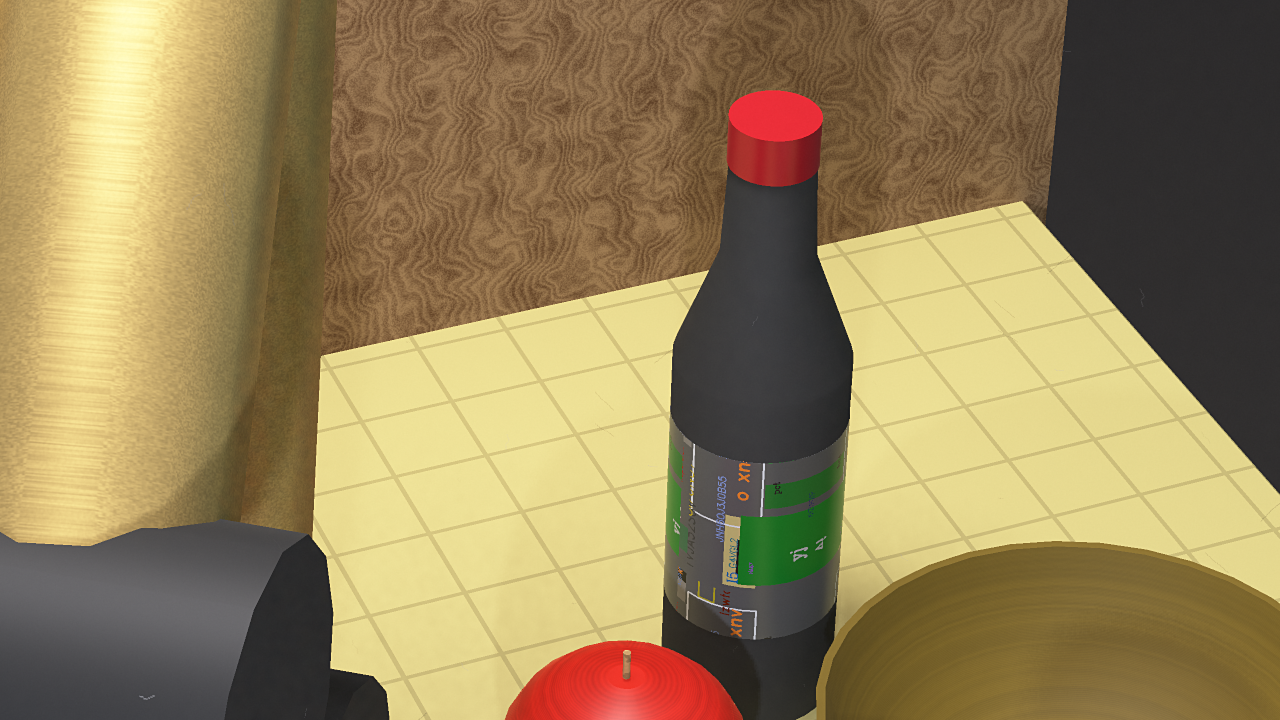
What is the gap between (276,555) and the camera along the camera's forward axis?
0.926 meters

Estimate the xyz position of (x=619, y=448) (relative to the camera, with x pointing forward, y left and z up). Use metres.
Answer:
(1.560, 0.008, -0.033)

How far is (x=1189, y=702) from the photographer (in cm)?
142.6

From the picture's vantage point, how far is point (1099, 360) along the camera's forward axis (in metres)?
1.613

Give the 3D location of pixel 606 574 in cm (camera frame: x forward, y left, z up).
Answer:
(149.9, 1.2, -7.7)

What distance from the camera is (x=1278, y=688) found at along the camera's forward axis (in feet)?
4.621

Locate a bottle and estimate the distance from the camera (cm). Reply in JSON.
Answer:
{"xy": [760, 429], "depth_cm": 135.7}

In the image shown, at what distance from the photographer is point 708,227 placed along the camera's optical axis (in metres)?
1.643

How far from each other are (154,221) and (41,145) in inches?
1.27

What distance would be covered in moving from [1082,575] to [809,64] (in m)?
0.274

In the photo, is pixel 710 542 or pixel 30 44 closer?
pixel 30 44

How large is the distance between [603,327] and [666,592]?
0.218 metres

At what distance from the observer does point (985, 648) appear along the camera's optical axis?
1434 millimetres

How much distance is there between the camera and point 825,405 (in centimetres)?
136.1

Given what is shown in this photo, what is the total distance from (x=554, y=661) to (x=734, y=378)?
0.359 feet

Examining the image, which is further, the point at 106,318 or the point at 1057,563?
the point at 1057,563

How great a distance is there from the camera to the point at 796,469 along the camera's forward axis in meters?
1.369

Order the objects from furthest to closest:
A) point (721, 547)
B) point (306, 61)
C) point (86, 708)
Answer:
point (721, 547), point (306, 61), point (86, 708)
